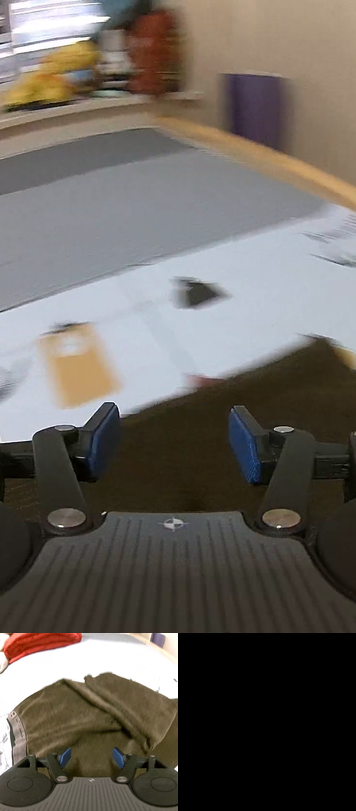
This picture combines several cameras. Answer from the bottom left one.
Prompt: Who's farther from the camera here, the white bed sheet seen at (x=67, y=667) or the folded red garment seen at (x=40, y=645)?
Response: the folded red garment

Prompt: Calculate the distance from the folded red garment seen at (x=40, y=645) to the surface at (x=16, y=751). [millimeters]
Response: around 708mm

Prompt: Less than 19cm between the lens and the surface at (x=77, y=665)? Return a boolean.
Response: false

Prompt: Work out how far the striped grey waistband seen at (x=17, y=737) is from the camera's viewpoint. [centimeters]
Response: around 24.4cm

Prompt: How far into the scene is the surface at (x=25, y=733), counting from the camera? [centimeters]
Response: around 24.8cm

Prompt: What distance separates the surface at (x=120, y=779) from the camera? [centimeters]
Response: around 5.9cm

